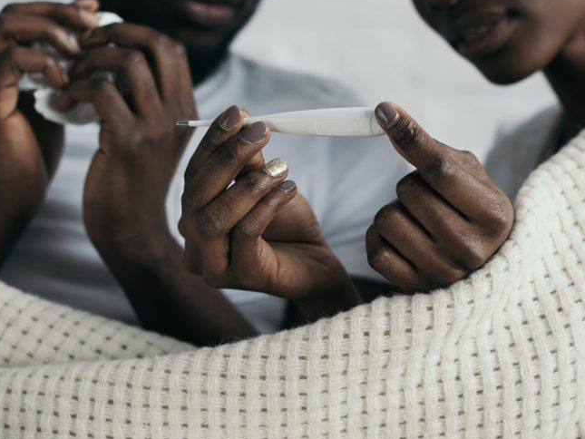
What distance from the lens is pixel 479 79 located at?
1248 millimetres

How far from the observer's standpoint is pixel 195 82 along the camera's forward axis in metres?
1.07

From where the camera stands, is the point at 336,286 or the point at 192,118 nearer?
the point at 336,286

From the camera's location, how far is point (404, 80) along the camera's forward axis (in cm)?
126

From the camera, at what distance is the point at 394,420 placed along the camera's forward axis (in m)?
0.56

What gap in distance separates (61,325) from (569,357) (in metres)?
0.36

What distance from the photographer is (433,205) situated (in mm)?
540

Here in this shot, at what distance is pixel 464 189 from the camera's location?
0.53 m

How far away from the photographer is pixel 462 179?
0.53 metres

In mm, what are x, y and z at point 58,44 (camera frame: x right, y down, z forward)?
(-200, -149, 778)

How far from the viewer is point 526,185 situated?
0.61 metres

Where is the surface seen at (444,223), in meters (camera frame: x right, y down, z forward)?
(0.09, 0.00, 0.54)

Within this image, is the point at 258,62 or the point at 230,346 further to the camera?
the point at 258,62

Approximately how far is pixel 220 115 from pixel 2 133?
0.33 meters

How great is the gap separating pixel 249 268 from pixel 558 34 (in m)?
0.41

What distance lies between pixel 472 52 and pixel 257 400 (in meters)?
0.43

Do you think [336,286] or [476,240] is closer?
[476,240]

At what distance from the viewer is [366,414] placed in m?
0.56

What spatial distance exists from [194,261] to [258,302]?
0.96 ft

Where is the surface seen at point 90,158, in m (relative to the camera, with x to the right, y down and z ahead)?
(-0.22, -0.07, 0.98)

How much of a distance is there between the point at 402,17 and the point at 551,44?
470mm

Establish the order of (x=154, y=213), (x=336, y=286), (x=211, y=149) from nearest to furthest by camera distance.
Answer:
1. (x=211, y=149)
2. (x=336, y=286)
3. (x=154, y=213)

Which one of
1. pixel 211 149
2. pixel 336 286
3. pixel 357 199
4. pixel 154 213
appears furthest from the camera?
pixel 357 199
